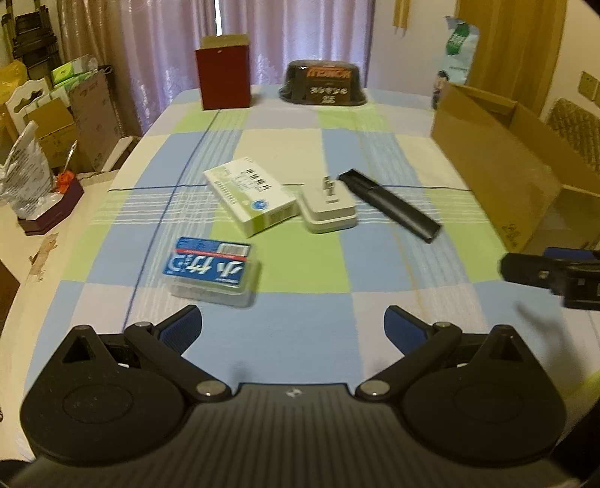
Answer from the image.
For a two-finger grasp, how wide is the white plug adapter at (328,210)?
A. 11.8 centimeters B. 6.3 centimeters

B

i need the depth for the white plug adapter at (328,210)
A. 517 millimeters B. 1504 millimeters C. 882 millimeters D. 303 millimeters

D

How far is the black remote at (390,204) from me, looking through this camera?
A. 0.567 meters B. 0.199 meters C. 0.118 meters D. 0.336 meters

D

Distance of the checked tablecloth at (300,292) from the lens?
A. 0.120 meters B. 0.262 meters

B

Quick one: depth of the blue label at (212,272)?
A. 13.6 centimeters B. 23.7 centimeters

B

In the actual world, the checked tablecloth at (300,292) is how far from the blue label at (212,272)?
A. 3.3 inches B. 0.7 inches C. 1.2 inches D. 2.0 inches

A

